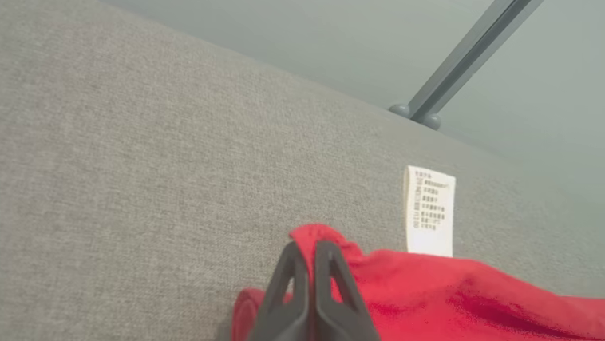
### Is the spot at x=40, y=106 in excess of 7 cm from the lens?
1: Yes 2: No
1

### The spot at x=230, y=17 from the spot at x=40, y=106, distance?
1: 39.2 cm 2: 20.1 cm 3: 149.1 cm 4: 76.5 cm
1

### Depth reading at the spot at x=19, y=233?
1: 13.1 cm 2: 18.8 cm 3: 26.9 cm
1

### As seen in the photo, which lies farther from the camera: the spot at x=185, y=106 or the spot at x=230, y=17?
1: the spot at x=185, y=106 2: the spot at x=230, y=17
2

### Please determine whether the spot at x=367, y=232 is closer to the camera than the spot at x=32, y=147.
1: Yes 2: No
2

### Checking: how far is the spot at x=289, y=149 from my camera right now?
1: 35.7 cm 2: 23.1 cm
2

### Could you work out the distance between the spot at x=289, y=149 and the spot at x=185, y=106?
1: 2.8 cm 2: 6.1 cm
2

